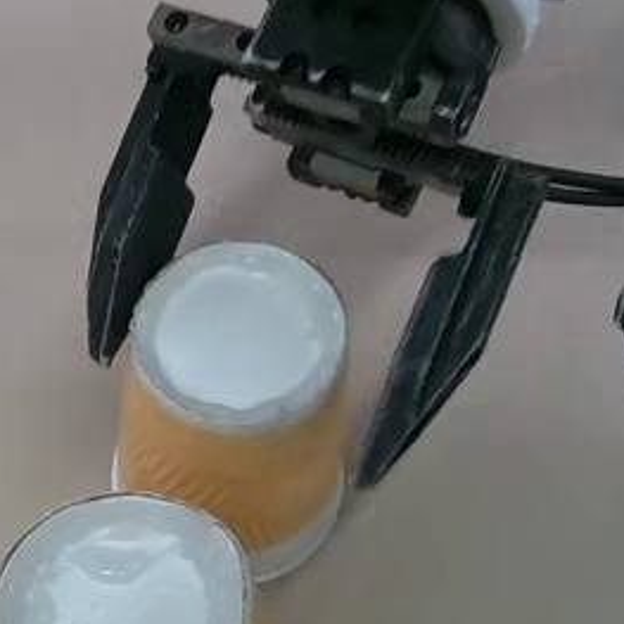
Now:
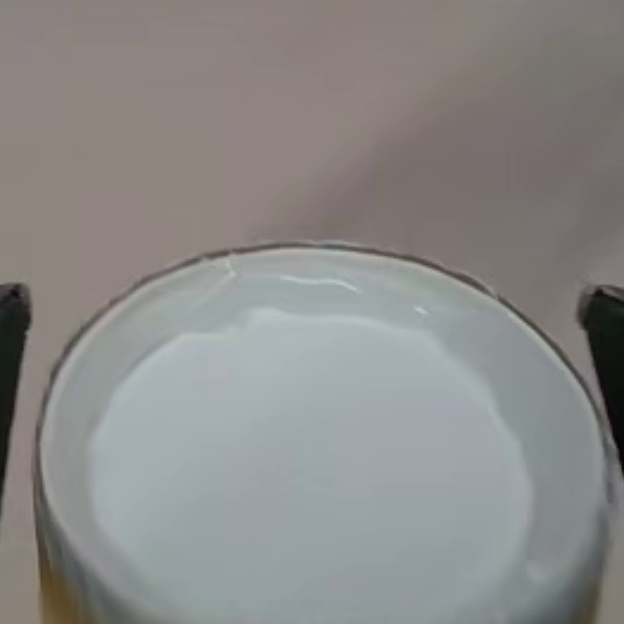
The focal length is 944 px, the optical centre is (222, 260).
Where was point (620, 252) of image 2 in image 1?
[538, 67]
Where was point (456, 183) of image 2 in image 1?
hidden
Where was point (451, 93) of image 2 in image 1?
out of view
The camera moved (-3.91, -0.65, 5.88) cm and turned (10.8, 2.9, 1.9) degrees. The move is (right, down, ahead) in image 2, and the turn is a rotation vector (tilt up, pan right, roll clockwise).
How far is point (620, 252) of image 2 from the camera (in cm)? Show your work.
In image 1: (538, 67)
Lens distortion: small
Without the rotation = (538, 67) rotated by (-10.8, -2.9, -1.9) degrees = (476, 240)
Shift in x = 476 - 620 = -144 px
Pixels from centre = 476 - 222 = 254 px
Depth = (focal length * move right - pixels from centre * move ahead) / shift = (944 * (-3.91) - 254 * 5.88) / (-144) = (-3691.04 - 1493.52) / (-144) = -5184.56 / (-144) = 36.0 cm
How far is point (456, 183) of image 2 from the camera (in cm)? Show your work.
In image 1: hidden, so can't triangulate
Estimated depth: about 39.8 cm
